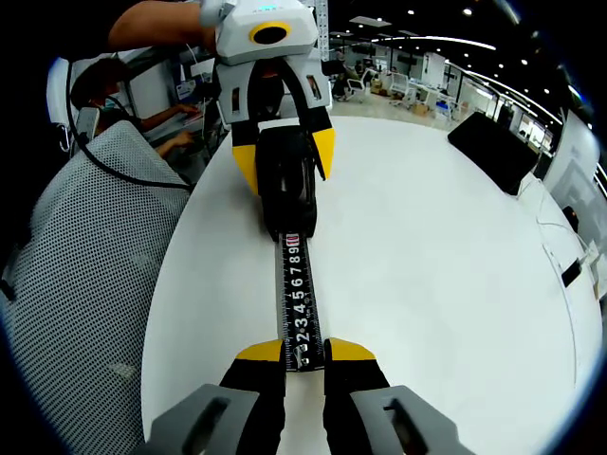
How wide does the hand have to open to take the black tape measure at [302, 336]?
Approx. 2.3 centimetres
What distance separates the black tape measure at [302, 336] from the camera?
Approx. 11.6 centimetres
